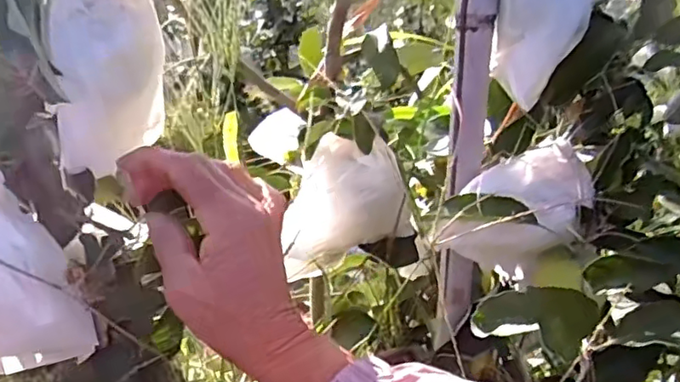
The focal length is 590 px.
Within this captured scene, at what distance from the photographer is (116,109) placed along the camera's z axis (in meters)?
0.376

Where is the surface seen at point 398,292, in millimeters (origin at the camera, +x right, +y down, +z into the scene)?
(62, 106, 607)

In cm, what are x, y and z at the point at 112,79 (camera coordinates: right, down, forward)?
(-13.4, -6.5, 36.8)

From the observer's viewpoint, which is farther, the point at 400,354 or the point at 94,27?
the point at 400,354

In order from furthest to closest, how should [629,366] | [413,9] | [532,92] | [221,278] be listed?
[413,9], [629,366], [532,92], [221,278]

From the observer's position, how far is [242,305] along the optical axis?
0.310 m

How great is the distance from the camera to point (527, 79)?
41.9cm

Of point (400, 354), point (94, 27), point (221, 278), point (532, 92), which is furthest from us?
point (400, 354)

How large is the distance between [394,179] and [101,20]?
1.003ft

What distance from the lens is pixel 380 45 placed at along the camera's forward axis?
0.605m

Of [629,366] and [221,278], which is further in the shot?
[629,366]

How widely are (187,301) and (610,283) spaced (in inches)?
10.19

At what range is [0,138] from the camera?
1.165 ft

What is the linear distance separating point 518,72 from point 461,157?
0.275ft

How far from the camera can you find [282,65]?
0.612m

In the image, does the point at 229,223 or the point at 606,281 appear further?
the point at 606,281

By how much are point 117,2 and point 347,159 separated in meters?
0.256

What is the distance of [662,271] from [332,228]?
0.300m

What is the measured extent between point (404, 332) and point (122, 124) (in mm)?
343

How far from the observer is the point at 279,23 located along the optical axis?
589mm

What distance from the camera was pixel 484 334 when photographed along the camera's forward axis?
1.310 ft

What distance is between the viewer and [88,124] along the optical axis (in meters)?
0.365

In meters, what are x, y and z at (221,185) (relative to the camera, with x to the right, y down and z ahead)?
(-0.064, -0.002, 0.328)
